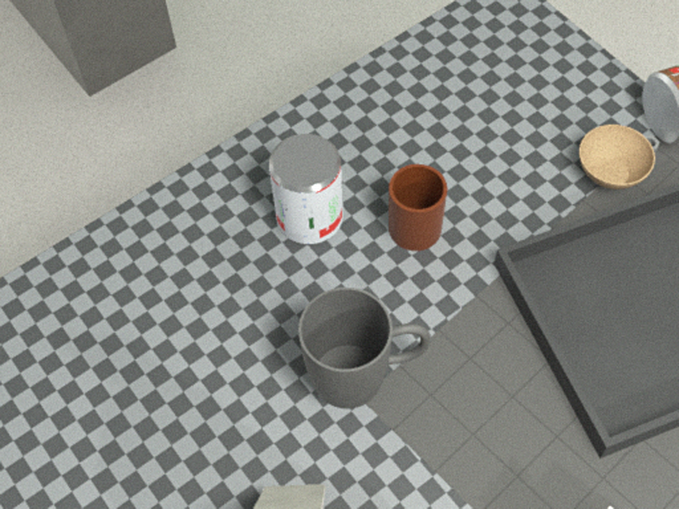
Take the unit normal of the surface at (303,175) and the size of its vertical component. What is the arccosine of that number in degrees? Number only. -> 0
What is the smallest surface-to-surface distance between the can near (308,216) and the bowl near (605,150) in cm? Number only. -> 26.8
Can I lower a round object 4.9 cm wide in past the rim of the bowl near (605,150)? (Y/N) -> Y
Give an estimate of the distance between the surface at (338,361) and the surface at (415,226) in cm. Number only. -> 16.3
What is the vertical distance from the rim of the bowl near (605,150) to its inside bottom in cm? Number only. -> 3.4
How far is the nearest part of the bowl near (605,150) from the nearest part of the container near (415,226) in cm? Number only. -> 16.4
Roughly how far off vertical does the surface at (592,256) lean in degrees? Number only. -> 90
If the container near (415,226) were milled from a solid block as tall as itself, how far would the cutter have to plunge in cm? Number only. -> 7.5
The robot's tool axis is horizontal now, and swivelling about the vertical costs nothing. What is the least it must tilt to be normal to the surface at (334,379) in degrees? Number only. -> 2
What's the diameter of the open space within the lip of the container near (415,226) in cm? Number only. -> 5.3
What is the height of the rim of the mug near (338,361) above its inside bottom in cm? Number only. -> 10.9
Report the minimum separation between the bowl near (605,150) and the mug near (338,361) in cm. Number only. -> 27.9
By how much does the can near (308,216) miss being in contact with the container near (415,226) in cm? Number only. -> 5.1
